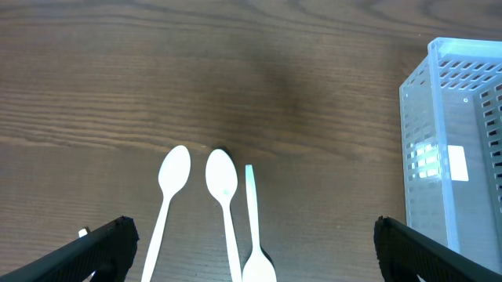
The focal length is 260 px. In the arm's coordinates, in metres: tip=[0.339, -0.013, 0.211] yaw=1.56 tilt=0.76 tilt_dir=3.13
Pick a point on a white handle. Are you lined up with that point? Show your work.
White handle: at (234, 262)
Going straight down, the gripper lands at: (250, 225)
Gap right in the picture ≈ -0.019 m
Gap up in the picture ≈ -0.041 m
Picture right, in the arm's axes = (cos(yaw), sin(yaw)) = (cos(1.56), sin(1.56)) = (0.011, 1.000)
Picture up, in the arm's axes = (-sin(yaw), cos(yaw)) = (-1.000, 0.011)
Move = gap right × picture right + gap up × picture up = -0.019 × (0.011, 1.000) + (-0.041) × (-1.000, 0.011) = (0.041, -0.019) m
Goal = tip + move = (0.339, -0.013) + (0.041, -0.019) = (0.380, -0.032) m
Distance to move = √(0.041² + (-0.019)²) = 0.045 m
Lined up (within 0.02 m)? 0.045 ≥ 0.02, so no
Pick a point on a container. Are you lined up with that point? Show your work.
Container: at (450, 91)
Going straight down, the gripper lands at: (250, 225)
Gap right in the picture ≈ 0.271 m
Gap up in the picture ≈ 0.177 m
Picture right, in the arm's axes = (cos(yaw), sin(yaw)) = (cos(1.56), sin(1.56)) = (0.011, 1.000)
Picture up, in the arm's axes = (-sin(yaw), cos(yaw)) = (-1.000, 0.011)
Move = gap right × picture right + gap up × picture up = 0.271 × (0.011, 1.000) + 0.177 × (-1.000, 0.011) = (-0.174, 0.273) m
Goal = tip + move = (0.339, -0.013) + (-0.174, 0.273) = (0.165, 0.260) m
Distance to move = √((-0.174)² + 0.273²) = 0.324 m
Lined up (within 0.02 m)? 0.324 ≥ 0.02, so no
